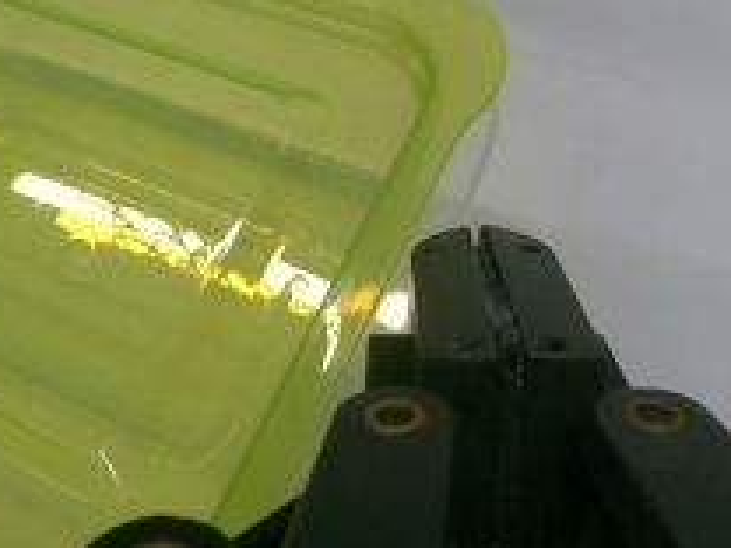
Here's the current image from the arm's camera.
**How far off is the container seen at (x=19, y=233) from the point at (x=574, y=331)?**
14.1 centimeters

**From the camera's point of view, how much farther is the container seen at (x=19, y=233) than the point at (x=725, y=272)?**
2.8 centimeters

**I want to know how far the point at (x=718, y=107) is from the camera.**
16.4 centimeters

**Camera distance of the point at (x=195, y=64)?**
18.6 centimeters

